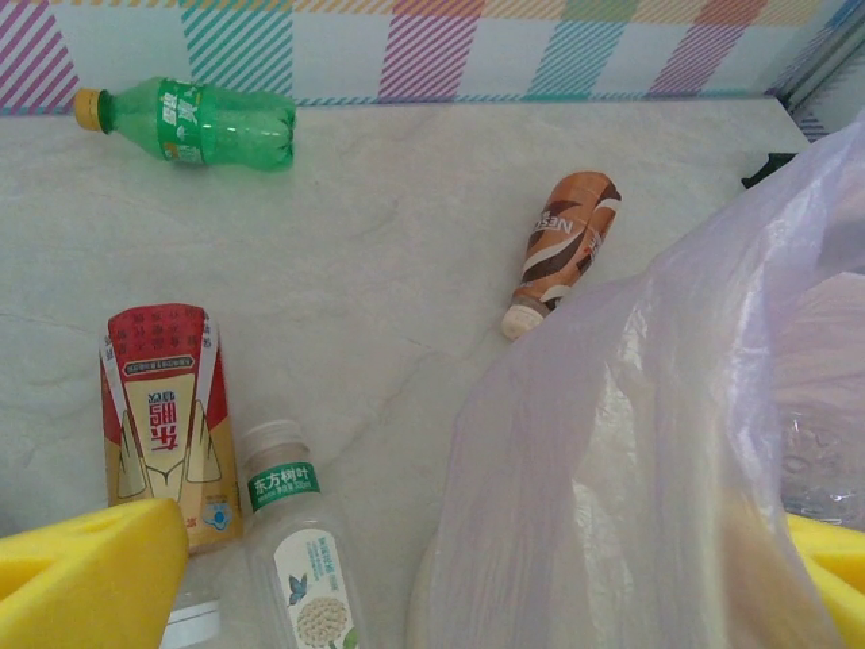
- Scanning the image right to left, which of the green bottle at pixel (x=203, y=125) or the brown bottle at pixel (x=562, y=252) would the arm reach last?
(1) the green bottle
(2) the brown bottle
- (1)
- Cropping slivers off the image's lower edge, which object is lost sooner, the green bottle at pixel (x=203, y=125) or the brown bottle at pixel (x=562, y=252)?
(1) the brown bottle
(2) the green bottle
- (1)
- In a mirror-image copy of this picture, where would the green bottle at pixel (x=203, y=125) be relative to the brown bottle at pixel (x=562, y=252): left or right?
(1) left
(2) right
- (2)
